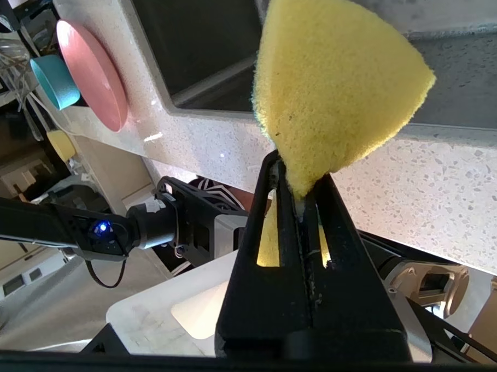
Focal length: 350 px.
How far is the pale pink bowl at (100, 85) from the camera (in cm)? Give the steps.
Real span ≈ 19.5 cm
Edge pixels: (64, 21), (123, 125)
Apparent span = √((123 - 64)² + (125 - 21)²) = 120 px
Depth = focal length × real span / apparent span = 350 × 19.5 / 120 = 56.9 cm
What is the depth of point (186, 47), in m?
0.53
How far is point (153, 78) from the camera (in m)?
0.51
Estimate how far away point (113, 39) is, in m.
0.54
